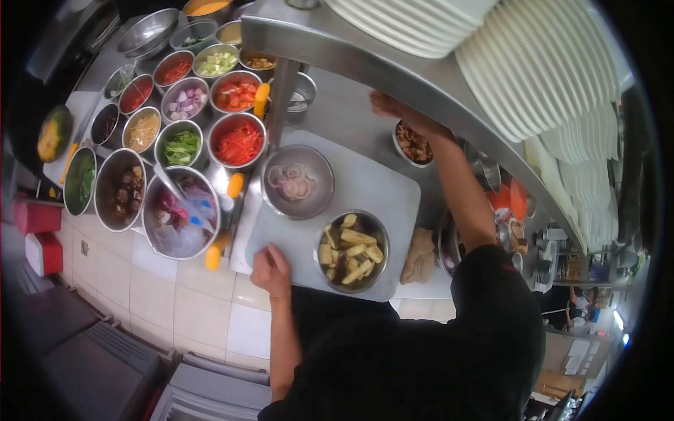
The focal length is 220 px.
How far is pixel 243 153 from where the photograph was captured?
437 mm

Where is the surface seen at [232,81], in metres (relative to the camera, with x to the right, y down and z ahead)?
(-0.242, -0.303, 0.447)

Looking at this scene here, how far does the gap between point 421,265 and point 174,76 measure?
2.785 feet

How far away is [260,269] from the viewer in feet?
1.284

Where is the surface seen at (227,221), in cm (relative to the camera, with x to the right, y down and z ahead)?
(-23.8, 4.8, 46.7)

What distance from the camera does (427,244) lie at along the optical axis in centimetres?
53.5

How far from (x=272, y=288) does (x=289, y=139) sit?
0.344 metres

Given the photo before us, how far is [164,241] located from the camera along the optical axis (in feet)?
1.058

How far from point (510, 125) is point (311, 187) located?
0.406m

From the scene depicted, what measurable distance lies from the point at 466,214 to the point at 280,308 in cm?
39.9

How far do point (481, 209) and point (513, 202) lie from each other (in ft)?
1.496

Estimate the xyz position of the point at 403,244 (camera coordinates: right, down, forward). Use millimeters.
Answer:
(203, 118, 547)

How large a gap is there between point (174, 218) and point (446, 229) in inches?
26.42

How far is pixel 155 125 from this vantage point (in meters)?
0.363

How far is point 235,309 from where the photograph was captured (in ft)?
3.753

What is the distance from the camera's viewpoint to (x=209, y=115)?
0.455 m

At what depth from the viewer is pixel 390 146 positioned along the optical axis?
0.605 m

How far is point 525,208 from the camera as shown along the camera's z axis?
1.874 feet
